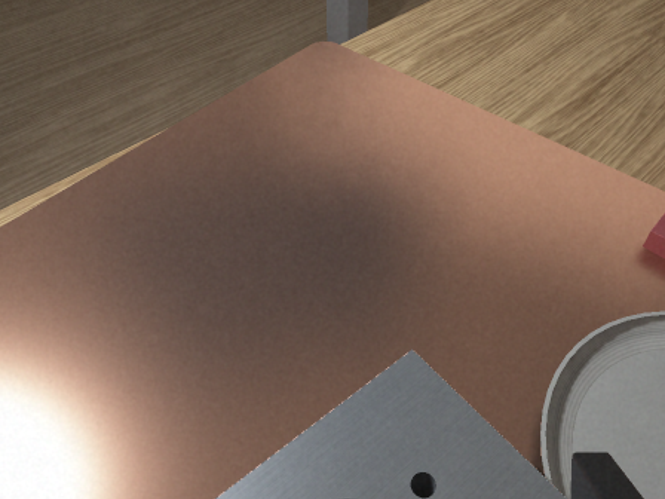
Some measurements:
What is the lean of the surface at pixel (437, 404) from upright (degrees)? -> 90 degrees
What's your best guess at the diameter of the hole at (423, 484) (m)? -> 0.008 meters
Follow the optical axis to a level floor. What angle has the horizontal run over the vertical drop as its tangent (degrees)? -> 41 degrees
